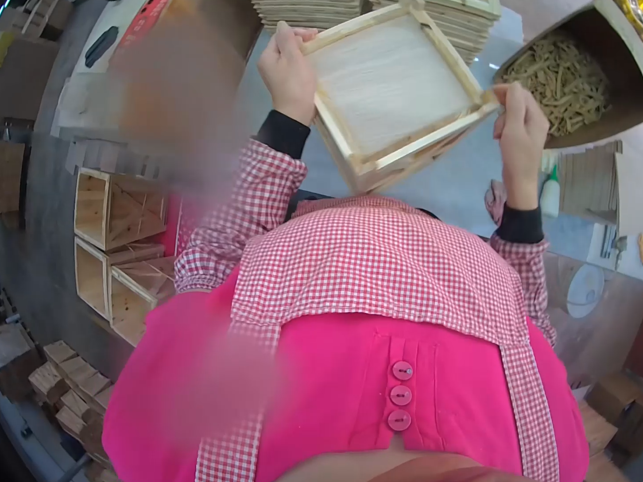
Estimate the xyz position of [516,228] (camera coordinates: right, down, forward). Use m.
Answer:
(0.236, -0.012, 0.270)

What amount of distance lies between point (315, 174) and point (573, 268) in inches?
51.82

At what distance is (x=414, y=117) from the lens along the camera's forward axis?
295mm

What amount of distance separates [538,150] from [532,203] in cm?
6.6

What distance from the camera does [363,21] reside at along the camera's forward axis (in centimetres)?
27.2

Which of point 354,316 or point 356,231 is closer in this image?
point 354,316

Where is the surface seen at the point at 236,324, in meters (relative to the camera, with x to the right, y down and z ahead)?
(-0.056, 0.054, 0.165)

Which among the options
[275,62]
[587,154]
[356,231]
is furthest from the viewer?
[587,154]

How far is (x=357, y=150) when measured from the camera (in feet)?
1.000

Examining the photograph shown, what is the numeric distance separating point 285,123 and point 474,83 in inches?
9.46

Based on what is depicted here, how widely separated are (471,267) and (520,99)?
0.199 meters

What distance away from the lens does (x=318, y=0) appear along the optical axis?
15.63 inches

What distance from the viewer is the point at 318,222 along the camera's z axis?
0.724 feet

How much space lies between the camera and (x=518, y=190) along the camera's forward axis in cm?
25.2

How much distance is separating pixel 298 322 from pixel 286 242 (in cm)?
7.0

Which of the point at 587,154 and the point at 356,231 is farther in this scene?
the point at 587,154

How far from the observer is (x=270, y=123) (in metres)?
0.293

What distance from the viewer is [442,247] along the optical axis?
7.98 inches

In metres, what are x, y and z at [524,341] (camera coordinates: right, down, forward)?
(0.156, 0.084, 0.160)

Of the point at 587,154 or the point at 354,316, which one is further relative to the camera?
the point at 587,154

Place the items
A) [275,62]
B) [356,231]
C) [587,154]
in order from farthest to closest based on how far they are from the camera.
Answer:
1. [587,154]
2. [275,62]
3. [356,231]

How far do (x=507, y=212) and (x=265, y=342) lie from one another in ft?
1.042

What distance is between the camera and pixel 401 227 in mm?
219
